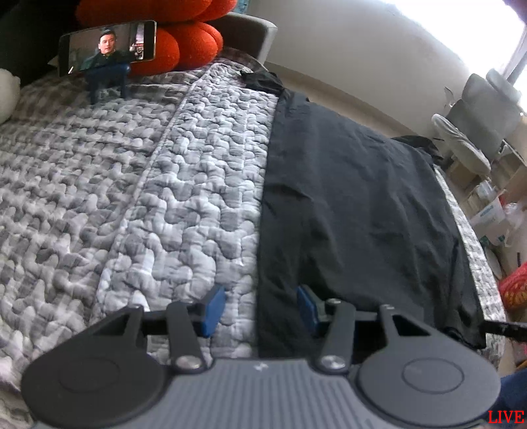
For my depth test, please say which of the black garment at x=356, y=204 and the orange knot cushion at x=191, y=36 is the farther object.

the orange knot cushion

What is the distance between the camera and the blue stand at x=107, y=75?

26.5 centimeters

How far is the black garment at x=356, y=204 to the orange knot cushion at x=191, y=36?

44.7 centimeters

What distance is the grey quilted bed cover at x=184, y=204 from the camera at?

20.4 centimeters

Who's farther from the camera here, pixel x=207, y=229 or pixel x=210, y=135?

pixel x=210, y=135

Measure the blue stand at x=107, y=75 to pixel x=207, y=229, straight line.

31.2 centimeters

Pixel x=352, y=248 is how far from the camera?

22.8 centimeters

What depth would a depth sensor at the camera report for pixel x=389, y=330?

7.2 centimeters

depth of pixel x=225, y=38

52.6 centimeters

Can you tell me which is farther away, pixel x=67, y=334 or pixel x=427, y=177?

pixel x=427, y=177

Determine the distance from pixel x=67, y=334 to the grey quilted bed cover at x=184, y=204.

14.3 centimeters

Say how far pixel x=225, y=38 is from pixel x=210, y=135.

49.4 centimeters

